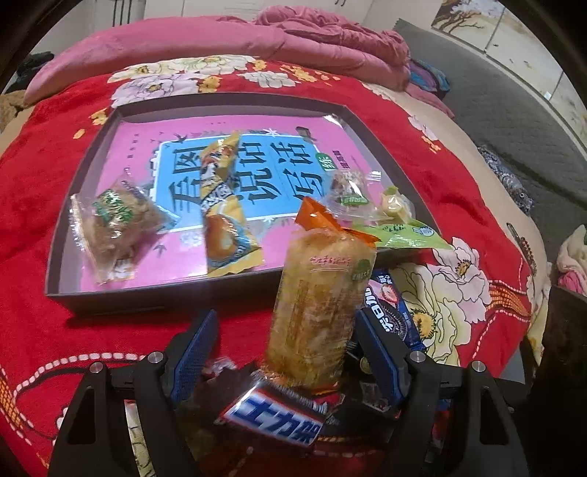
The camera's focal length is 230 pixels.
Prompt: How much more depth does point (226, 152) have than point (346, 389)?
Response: Approximately 1.5 in.

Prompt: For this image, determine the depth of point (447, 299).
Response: Point (447, 299) sits about 6.9 in away.

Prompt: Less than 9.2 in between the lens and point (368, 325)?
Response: yep

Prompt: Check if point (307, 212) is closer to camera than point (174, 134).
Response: yep

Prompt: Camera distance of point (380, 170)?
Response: Maybe 9.3 in.

